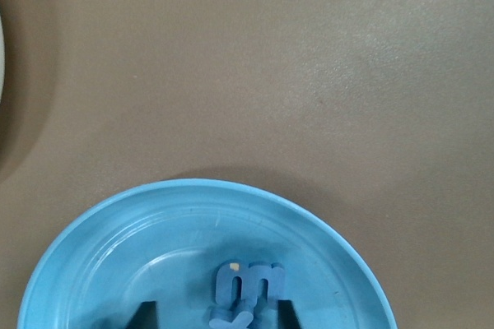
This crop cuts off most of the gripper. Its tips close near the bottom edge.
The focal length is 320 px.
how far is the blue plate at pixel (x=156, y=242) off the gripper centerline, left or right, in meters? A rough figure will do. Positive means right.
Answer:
-0.03
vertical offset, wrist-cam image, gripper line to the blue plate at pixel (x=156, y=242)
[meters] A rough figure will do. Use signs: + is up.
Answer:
0.03
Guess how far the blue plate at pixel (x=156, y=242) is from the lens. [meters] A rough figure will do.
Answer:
0.18
